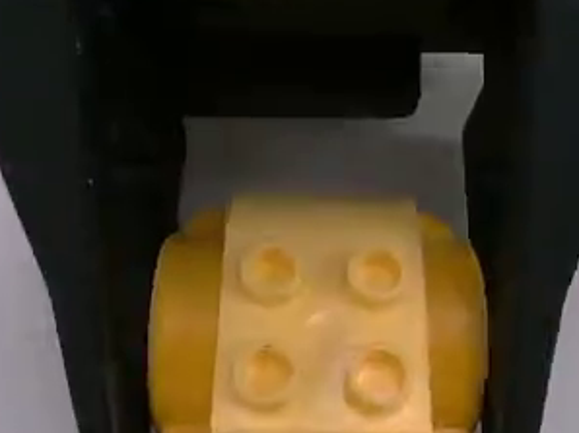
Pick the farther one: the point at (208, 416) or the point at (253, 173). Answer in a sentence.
Of the point at (208, 416) and the point at (253, 173), the more remote from the camera is the point at (253, 173).
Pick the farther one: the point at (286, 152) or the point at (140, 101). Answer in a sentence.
Of the point at (286, 152) and the point at (140, 101), the more remote from the camera is the point at (286, 152).
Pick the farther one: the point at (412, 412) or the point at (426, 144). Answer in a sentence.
Of the point at (412, 412) and the point at (426, 144), the more remote from the camera is the point at (426, 144).
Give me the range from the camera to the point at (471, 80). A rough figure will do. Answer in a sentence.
Looking through the camera, the point at (471, 80) is about 7 in away.
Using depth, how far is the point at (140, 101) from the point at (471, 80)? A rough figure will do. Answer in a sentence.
The estimated distance from the point at (471, 80) to the point at (140, 101) is 3 in.
